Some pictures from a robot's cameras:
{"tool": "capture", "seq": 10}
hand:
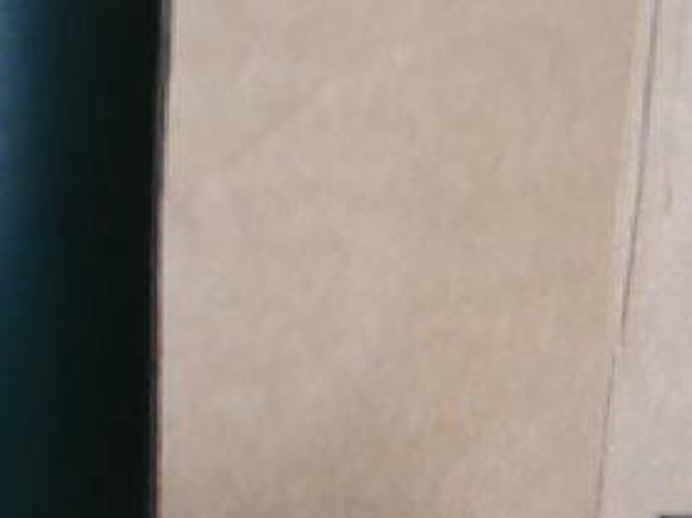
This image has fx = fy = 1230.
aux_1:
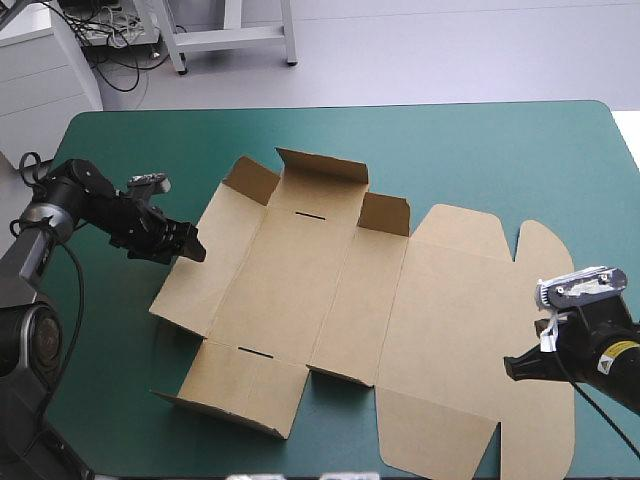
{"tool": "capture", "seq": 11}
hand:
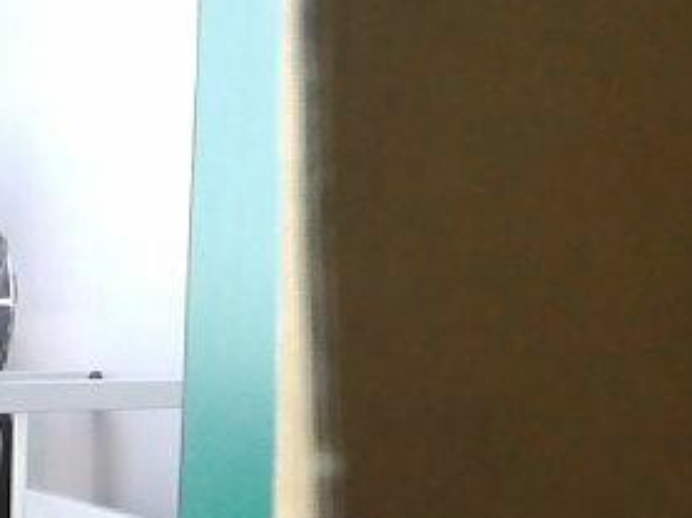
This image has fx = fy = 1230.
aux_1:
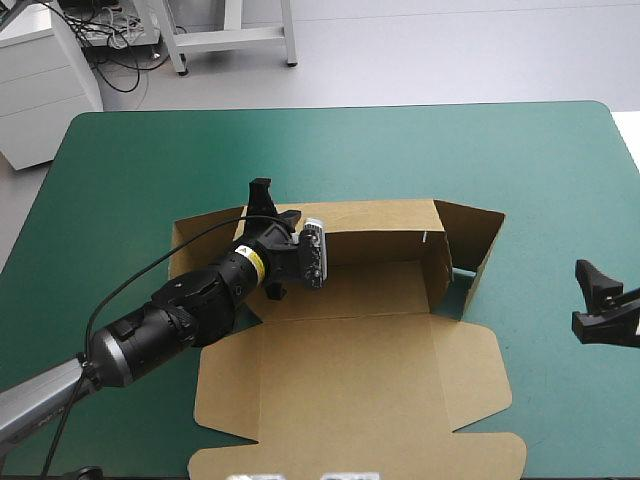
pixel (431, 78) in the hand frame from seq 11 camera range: 15 cm
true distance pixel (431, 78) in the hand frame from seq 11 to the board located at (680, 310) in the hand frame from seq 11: 5 cm
